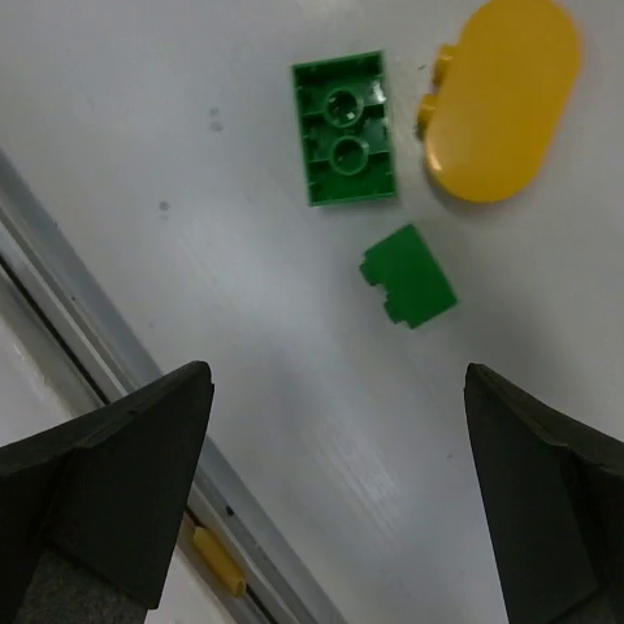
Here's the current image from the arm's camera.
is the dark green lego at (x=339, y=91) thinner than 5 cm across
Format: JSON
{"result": true}

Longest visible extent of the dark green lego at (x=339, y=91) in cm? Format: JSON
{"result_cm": 4.6}

